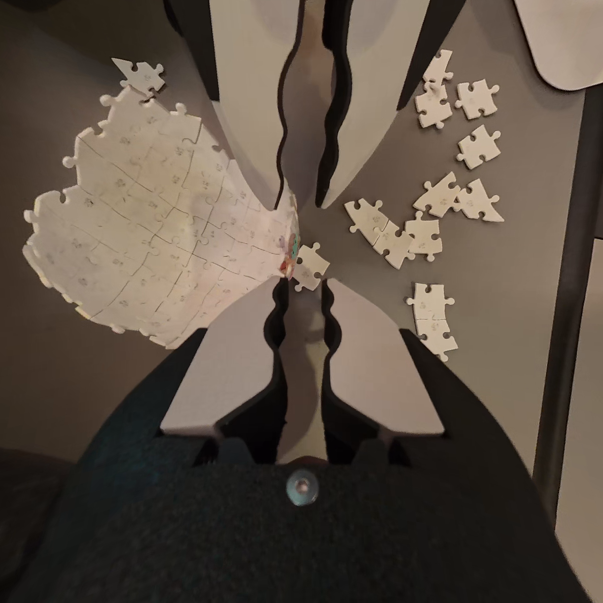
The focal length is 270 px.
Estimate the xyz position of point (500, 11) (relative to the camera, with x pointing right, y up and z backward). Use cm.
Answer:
(17.0, 24.6, -22.6)

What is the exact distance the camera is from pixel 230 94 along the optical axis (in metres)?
0.094

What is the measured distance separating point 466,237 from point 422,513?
0.228m

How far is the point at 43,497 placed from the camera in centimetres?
18.8

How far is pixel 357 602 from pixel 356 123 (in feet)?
0.454

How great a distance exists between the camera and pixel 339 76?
0.108 meters

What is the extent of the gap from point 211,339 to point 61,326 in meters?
0.207

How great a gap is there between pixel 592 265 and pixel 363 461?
0.288 meters

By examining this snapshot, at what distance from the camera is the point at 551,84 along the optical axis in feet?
0.727

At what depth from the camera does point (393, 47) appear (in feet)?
0.307

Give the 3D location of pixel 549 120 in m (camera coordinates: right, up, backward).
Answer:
(0.210, 0.152, -0.222)

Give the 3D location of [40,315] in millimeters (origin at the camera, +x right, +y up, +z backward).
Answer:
(-208, -12, -216)

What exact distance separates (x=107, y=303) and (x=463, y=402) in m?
0.170

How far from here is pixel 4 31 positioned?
22.5 centimetres

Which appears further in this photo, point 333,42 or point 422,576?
point 333,42

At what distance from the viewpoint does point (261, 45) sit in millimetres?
86

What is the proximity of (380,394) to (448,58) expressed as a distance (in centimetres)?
29.2

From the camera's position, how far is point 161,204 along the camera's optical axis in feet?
0.587

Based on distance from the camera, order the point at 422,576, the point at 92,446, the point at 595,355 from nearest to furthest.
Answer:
the point at 422,576, the point at 92,446, the point at 595,355

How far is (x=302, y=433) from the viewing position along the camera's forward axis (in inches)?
8.39

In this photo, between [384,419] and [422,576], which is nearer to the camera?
[422,576]

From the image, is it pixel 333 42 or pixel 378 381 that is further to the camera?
pixel 333 42

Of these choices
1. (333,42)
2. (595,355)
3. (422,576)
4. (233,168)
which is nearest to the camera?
(422,576)
